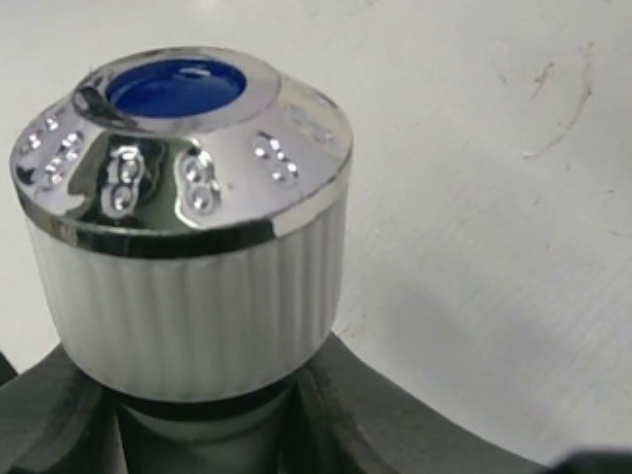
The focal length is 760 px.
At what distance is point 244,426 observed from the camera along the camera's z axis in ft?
0.321

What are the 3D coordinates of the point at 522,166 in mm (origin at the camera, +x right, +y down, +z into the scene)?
(73, -26, 284)

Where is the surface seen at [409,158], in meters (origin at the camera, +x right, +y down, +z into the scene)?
(0.035, -0.030, 0.299)

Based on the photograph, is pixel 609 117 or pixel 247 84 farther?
pixel 609 117

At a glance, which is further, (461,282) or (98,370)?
(461,282)

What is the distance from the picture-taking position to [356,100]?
0.311 metres

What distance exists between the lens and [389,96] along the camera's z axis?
0.307 meters

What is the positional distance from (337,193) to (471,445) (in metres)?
0.029

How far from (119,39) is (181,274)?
31.3 centimetres

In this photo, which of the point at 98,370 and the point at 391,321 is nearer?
the point at 98,370

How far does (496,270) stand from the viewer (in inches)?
10.96

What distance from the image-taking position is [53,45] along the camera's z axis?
0.375 metres

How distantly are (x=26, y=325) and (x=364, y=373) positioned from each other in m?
0.279

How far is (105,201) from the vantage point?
75 millimetres

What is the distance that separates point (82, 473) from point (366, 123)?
24.7cm

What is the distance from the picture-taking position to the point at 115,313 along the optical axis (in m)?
0.080

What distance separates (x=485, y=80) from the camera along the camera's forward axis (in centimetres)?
29.6
